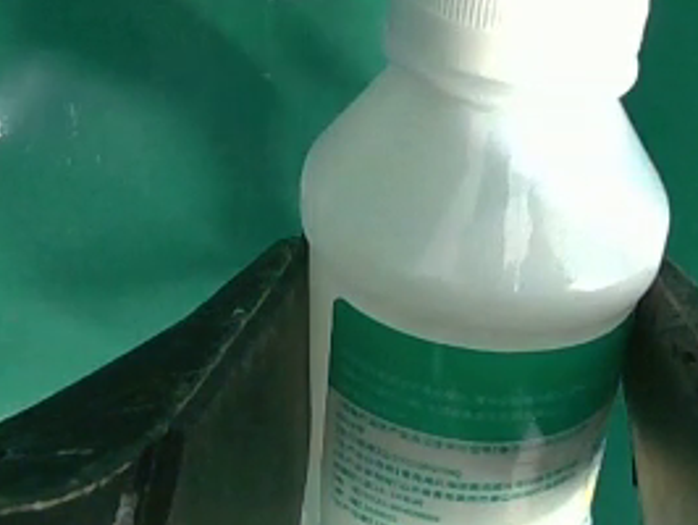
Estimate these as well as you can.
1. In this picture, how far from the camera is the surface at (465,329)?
Close to 114 mm.
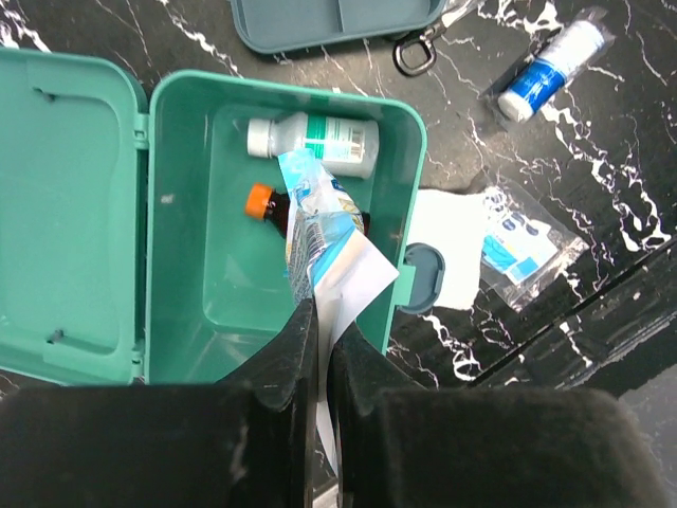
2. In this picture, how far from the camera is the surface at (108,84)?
Close to 240 mm.
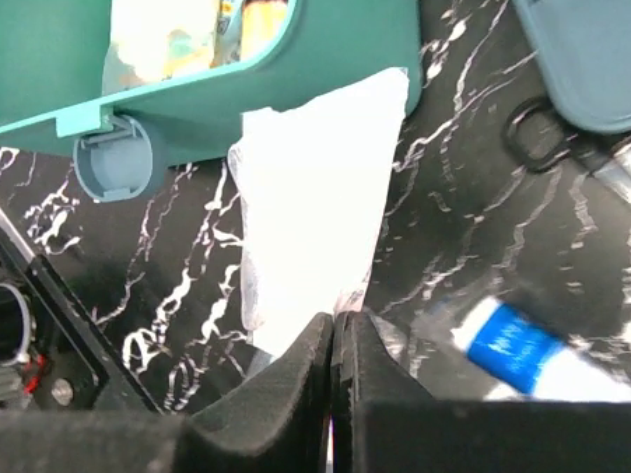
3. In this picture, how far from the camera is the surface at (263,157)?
Close to 167 mm.
